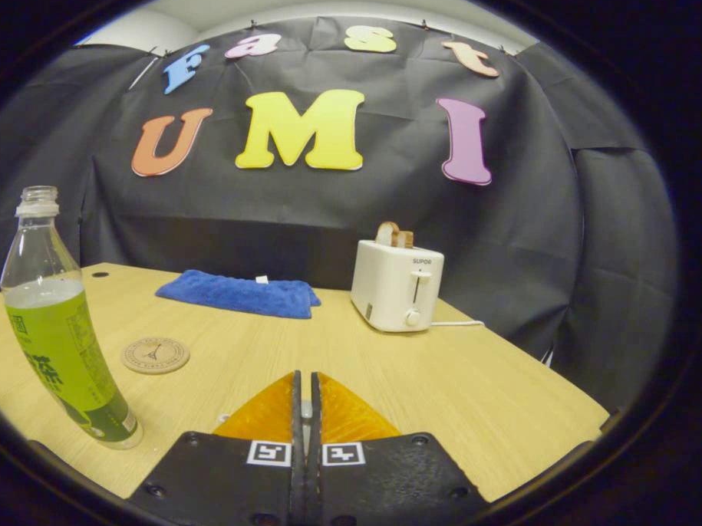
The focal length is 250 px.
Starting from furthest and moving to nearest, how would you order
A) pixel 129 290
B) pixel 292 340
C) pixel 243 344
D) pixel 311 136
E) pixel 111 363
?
1. pixel 311 136
2. pixel 129 290
3. pixel 292 340
4. pixel 243 344
5. pixel 111 363

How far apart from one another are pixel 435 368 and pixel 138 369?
1.213 feet

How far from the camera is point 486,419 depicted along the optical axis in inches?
7.37

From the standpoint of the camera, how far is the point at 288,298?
0.53 metres

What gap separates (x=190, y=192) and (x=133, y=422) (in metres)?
0.76

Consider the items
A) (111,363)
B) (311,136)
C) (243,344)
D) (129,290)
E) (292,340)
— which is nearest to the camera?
(111,363)

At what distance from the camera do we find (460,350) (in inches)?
14.63

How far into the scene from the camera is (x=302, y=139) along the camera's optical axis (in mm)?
642

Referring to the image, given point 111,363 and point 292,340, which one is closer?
point 111,363

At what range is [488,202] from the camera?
0.65 metres

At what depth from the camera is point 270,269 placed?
69.1 cm

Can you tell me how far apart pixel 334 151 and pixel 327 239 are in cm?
28.5

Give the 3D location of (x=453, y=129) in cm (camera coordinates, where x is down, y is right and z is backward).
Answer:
(-45.0, 32.3, -60.6)

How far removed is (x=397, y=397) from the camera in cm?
23.2

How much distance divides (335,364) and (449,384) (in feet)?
0.49

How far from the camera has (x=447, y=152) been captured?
2.041ft

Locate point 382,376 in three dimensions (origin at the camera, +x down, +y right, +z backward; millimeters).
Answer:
(153, 44, -275)

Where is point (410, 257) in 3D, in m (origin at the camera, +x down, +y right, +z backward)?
(-0.013, 0.104, -0.428)

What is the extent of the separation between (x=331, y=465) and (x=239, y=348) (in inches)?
11.03

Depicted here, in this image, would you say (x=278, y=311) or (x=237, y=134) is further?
(x=237, y=134)

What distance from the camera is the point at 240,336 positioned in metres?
0.32

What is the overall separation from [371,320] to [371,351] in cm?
10.8

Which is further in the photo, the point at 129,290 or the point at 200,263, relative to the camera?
the point at 200,263
